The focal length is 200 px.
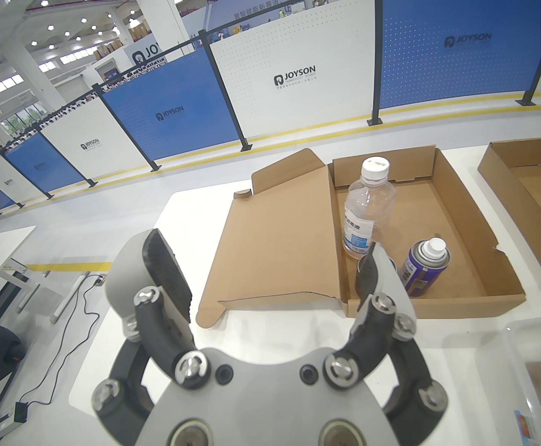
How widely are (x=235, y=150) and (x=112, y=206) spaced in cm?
172.6

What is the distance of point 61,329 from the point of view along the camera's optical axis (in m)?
1.450

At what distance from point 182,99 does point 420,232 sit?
2628mm

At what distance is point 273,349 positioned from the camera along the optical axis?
1.037 feet

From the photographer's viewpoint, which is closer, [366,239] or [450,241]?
[366,239]

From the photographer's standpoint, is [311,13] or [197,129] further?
[197,129]

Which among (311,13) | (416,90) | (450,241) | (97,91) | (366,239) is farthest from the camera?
(97,91)

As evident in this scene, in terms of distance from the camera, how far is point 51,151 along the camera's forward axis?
2.940m

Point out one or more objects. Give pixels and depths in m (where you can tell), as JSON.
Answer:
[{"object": "upright water bottle", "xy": [368, 210]}, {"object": "spray can", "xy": [424, 265], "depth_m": 0.236}]

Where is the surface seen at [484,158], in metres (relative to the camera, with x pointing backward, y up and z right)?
(-0.371, 0.147, 0.439)

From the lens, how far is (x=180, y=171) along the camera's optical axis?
2579 mm

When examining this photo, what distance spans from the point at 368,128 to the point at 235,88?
142.6cm

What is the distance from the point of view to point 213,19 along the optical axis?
209.0 centimetres

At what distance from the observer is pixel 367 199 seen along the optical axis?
0.842ft

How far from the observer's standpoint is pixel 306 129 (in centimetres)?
230.1

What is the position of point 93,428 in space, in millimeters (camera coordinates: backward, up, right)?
(-992, -1109, -971)

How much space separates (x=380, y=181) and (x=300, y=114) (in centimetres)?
229.0

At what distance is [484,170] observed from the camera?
378 mm
